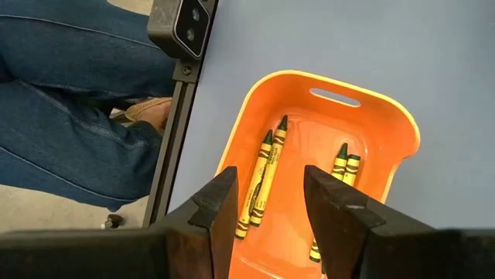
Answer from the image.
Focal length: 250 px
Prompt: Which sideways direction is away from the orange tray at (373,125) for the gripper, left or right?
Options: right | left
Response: left

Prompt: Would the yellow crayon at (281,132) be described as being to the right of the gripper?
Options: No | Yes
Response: Yes

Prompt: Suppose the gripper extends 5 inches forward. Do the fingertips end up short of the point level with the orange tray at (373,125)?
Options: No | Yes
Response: No

